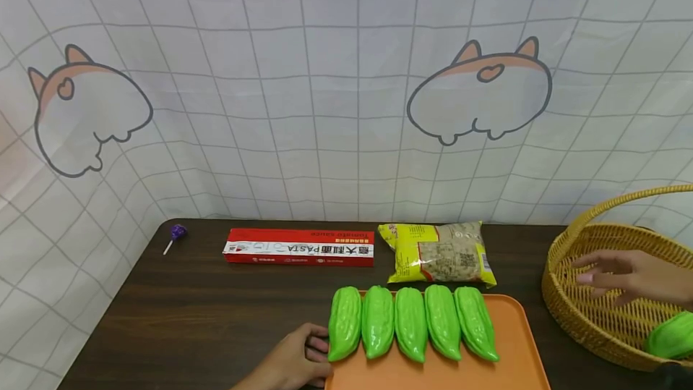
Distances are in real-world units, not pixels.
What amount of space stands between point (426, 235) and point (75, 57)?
61.1 centimetres

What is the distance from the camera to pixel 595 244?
641 mm

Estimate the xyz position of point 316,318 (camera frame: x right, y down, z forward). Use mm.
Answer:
(-51, 237, 620)

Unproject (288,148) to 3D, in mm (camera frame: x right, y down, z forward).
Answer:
(-98, -88, 613)

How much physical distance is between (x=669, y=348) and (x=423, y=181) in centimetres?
43.0

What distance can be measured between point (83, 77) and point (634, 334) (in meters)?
0.913

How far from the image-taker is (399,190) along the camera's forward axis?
0.679m

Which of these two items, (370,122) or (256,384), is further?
(370,122)

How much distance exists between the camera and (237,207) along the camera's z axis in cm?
75.8

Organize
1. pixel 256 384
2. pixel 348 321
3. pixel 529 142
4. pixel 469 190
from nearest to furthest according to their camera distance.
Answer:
pixel 256 384 → pixel 348 321 → pixel 529 142 → pixel 469 190

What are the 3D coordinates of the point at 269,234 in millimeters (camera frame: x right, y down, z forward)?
(-147, 84, 693)

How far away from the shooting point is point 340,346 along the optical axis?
1.669 ft

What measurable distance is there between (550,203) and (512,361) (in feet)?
1.094

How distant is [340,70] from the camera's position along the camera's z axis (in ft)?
1.640

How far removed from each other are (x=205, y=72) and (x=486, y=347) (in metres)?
0.582

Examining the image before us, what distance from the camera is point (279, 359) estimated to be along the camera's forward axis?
0.458m

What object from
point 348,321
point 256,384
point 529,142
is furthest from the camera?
point 529,142

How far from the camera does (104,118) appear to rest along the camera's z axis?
1.874ft

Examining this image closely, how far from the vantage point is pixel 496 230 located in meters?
0.800

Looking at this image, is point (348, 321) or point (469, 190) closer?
point (348, 321)

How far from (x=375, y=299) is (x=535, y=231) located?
0.416m

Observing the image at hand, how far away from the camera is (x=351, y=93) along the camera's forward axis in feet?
1.726

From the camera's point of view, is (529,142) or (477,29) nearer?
(477,29)
